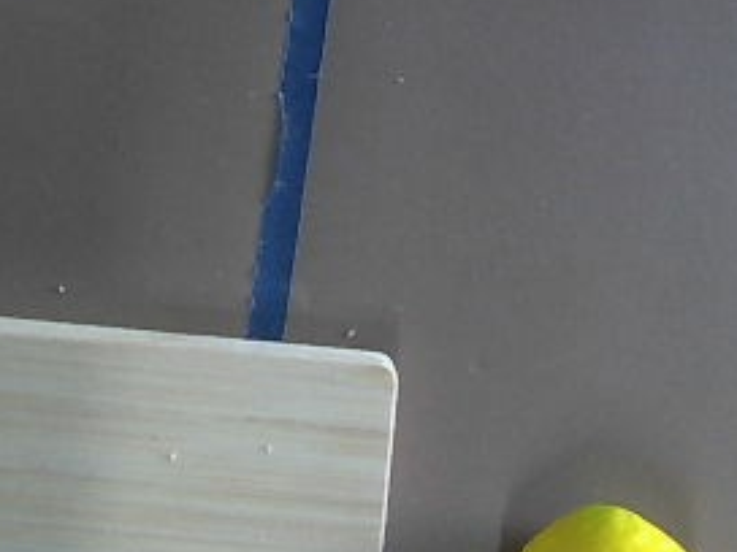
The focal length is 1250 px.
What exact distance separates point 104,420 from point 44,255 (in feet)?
0.153

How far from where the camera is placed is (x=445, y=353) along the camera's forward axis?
1.132 ft

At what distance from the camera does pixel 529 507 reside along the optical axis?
35.2 centimetres

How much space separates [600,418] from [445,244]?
0.064 m

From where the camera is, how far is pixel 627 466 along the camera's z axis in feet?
1.154

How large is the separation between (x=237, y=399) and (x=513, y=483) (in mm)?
79

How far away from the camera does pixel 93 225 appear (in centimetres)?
33.6

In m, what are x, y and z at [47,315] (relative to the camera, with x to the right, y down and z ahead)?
(-0.086, 0.010, 0.338)

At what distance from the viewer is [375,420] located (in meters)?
0.340

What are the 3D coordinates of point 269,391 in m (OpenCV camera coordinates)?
(-0.026, 0.030, 0.337)

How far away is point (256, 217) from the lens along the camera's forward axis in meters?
0.337

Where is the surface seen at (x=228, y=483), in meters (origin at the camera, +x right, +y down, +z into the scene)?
(-0.037, 0.054, 0.340)

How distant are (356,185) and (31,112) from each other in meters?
0.089

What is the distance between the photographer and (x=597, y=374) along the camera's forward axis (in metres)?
0.348

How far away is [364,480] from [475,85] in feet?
0.360

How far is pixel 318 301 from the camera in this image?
34.1 centimetres

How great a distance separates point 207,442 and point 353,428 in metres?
0.039

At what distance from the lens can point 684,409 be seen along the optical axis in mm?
350
